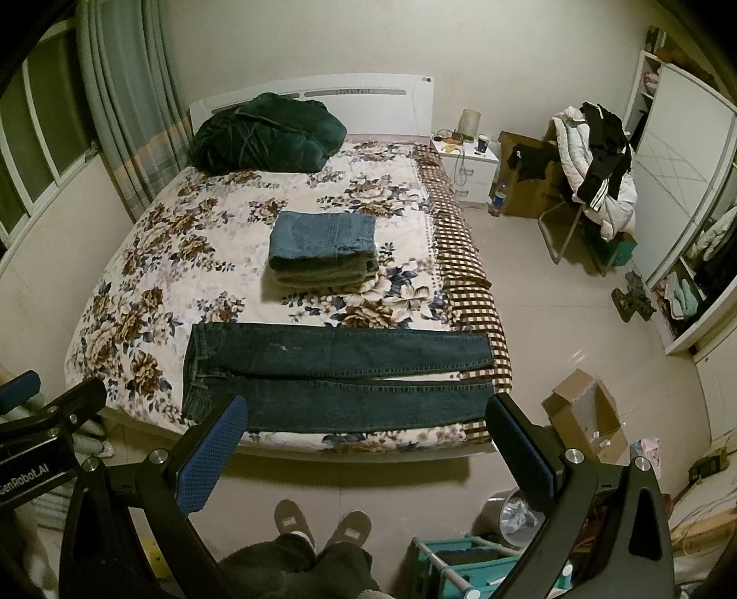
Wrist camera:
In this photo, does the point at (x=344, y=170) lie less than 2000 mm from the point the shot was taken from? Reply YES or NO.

YES

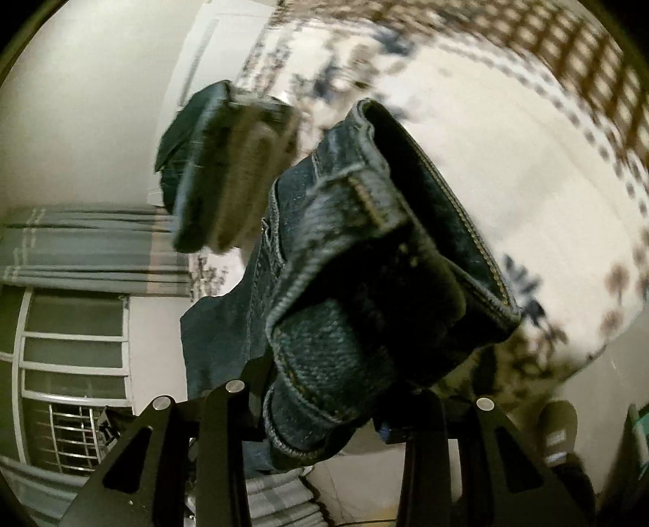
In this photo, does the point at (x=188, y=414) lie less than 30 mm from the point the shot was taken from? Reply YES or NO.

NO

